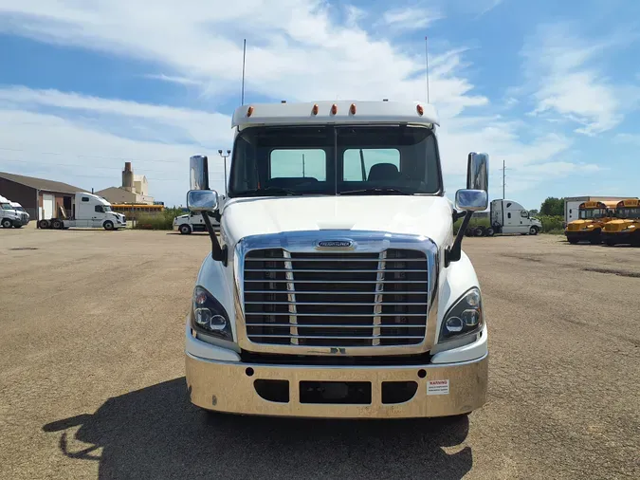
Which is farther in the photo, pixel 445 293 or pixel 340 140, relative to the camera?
pixel 340 140

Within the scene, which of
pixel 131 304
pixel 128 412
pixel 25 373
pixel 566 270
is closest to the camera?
pixel 128 412

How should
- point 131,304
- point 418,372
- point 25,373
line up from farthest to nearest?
point 131,304
point 25,373
point 418,372

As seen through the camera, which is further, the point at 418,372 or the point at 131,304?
the point at 131,304

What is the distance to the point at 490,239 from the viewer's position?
132ft

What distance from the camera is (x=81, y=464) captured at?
372cm

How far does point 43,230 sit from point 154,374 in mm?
44041

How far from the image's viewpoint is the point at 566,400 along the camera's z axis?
4977 millimetres

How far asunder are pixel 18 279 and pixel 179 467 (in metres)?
11.5

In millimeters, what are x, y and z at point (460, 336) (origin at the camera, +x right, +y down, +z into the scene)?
(906, 622, 3697)

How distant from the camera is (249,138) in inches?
208

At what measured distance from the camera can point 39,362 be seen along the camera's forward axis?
6246mm

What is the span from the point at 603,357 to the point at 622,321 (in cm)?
258

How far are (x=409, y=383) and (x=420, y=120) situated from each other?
102 inches

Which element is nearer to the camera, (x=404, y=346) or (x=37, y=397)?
(x=404, y=346)

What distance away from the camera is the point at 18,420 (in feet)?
14.8

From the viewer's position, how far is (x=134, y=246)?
86.1ft

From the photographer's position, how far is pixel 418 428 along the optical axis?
4312 millimetres

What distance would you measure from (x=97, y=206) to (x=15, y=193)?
71.0 feet

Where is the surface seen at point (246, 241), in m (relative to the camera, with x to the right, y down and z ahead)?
(-0.47, 0.01, 3.65)

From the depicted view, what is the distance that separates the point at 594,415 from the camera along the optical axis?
4.62m

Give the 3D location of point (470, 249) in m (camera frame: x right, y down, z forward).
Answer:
(6.99, 0.46, 26.56)

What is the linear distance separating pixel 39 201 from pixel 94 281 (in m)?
56.4
